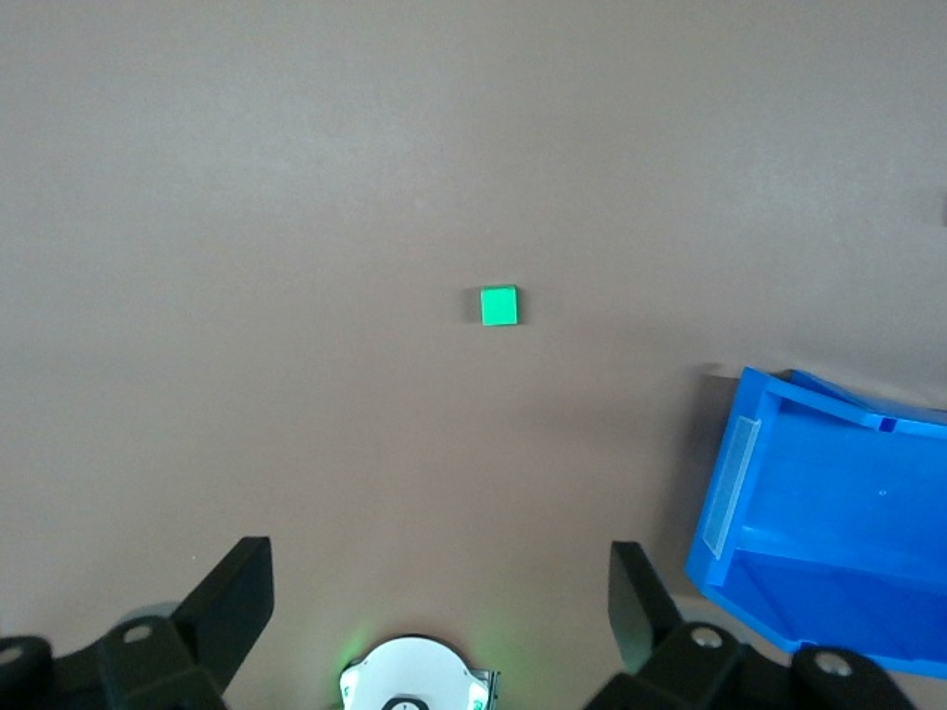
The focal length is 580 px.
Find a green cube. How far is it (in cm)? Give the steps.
Position in the image: (499, 305)
Endpoints: (480, 305), (520, 305)
Span in pixels = 520 - 480 = 40 px
True span ≈ 4.0 cm
Distance from the camera = focal length · true span / span in pixels = 580 · 4.0 / 40 = 58.0 cm
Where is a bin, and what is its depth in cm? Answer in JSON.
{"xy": [827, 549], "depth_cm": 65.2}
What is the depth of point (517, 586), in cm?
67.8
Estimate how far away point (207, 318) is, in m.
0.619
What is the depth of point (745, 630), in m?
0.680
